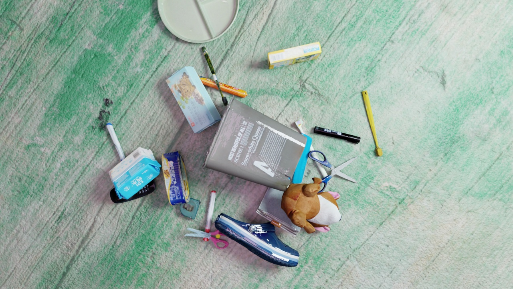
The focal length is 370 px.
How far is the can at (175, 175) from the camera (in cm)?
102.5
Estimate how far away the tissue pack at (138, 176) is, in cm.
101.3
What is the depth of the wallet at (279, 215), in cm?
102.0
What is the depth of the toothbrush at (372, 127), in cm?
103.1
